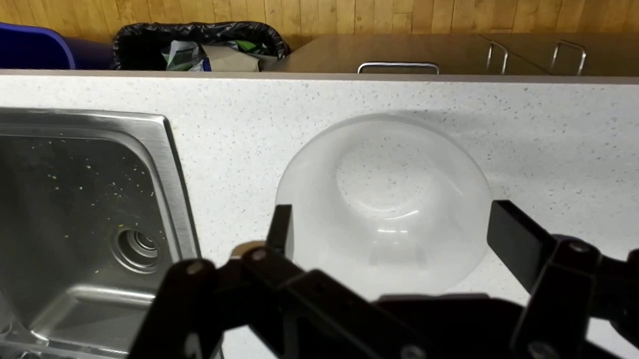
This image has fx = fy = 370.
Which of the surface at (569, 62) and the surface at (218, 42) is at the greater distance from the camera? The surface at (218, 42)
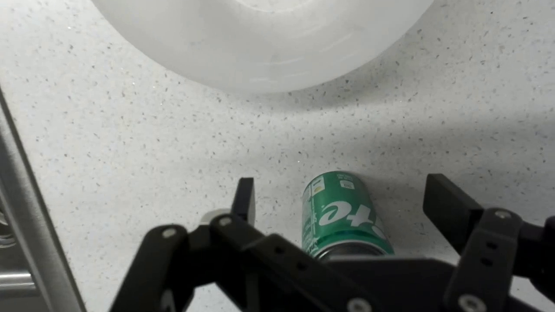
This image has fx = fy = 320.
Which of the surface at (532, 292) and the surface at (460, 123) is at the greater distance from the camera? The surface at (532, 292)
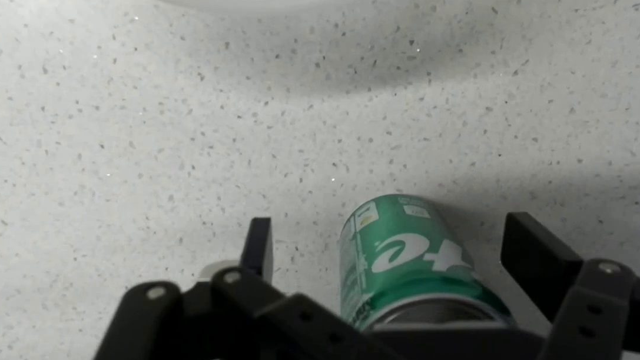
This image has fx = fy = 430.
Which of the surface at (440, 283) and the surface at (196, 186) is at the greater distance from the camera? The surface at (196, 186)
